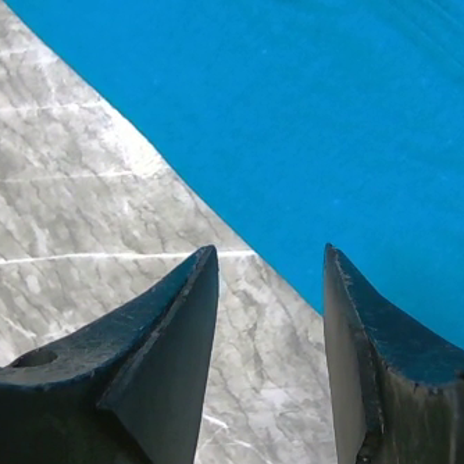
lateral offset of the teal cloth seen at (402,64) from the gripper fingers (centimeters)?

About 5.5 cm right, I think.

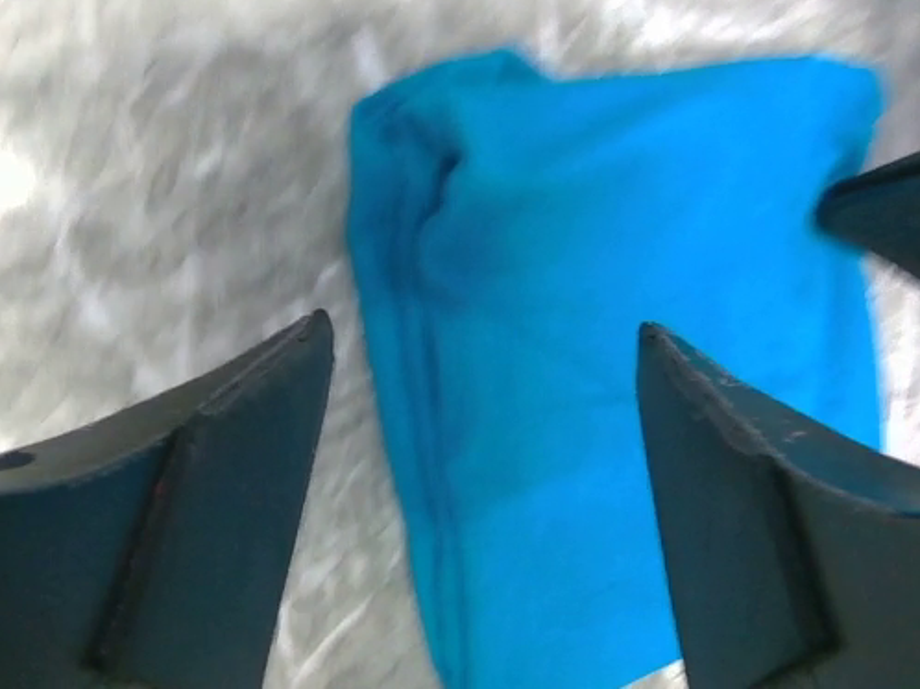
lateral offset of the cloth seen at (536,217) from the gripper fingers (centimeters)?

About 1.3 cm right, I think.

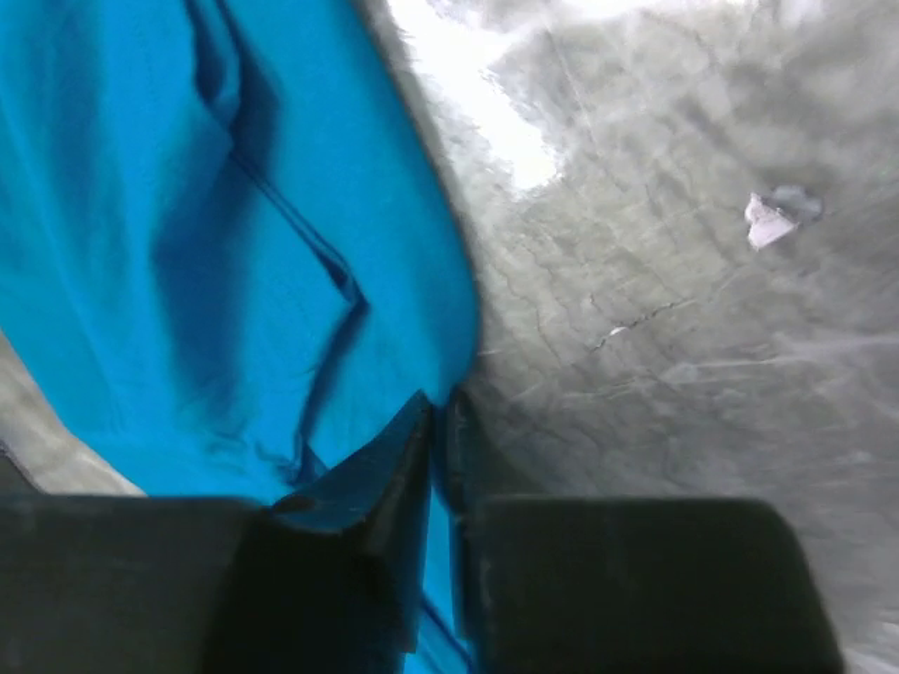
lateral offset of the cloth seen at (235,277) from the gripper fingers (centimeters)?

About 5.7 cm left, I think.

